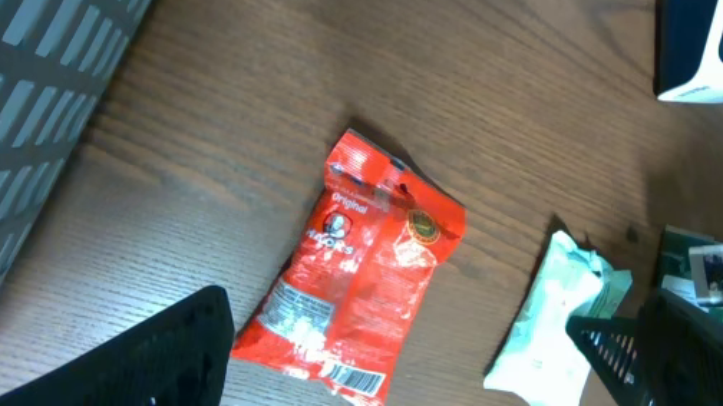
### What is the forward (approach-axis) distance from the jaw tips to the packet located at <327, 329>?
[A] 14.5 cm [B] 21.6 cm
A

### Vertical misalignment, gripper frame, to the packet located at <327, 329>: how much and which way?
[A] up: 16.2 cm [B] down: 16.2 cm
B

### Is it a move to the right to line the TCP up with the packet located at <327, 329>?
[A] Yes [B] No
B

